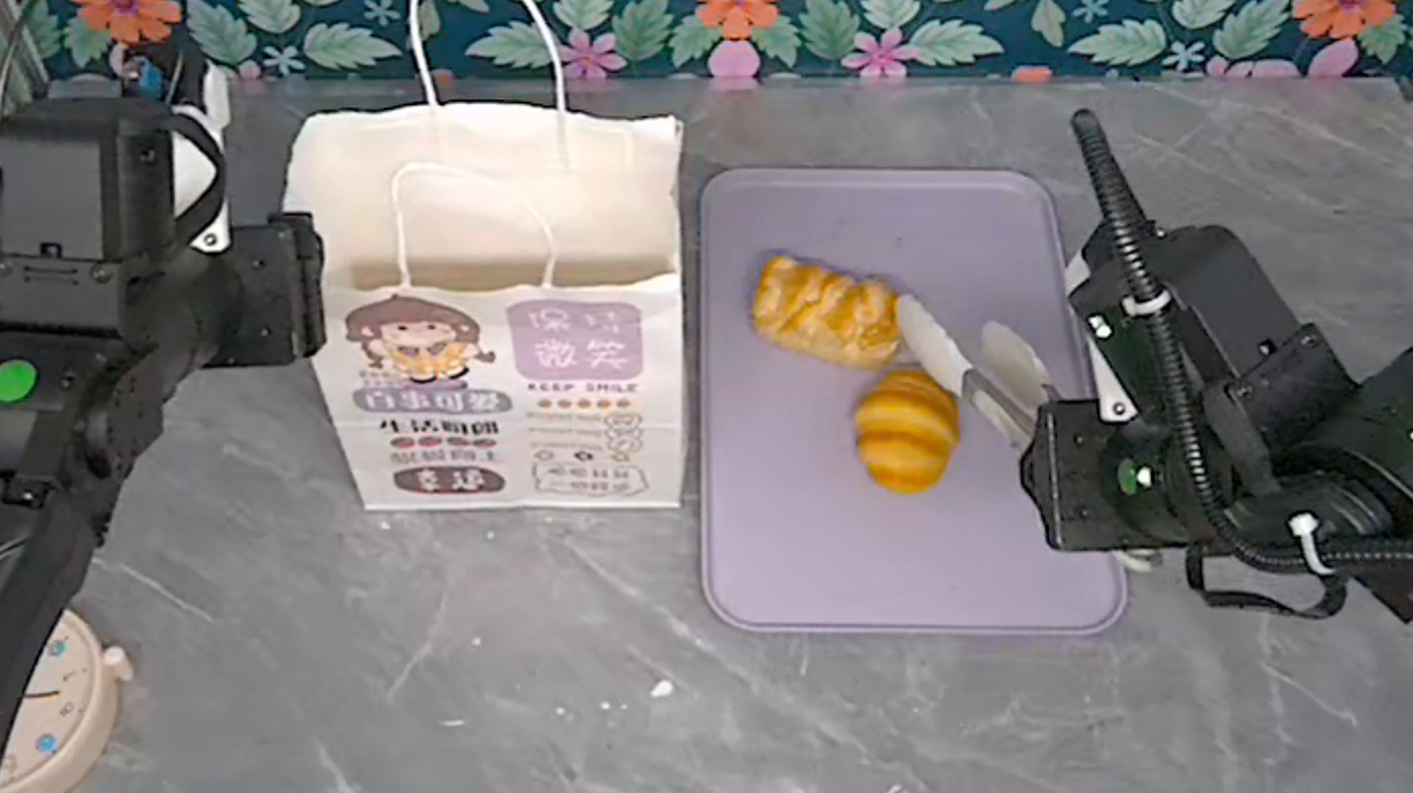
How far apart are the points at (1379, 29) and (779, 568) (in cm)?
69.8
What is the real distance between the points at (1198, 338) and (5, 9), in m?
1.001
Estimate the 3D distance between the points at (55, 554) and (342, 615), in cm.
47.5
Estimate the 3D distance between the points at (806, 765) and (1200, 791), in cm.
23.1
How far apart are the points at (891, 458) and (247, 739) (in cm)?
44.0
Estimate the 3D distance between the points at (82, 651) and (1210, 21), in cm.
96.2
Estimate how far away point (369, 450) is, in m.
0.929
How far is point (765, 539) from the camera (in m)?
0.967
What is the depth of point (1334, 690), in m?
0.914
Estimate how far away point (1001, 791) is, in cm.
88.0
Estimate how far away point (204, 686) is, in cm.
92.8
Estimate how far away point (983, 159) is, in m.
1.184
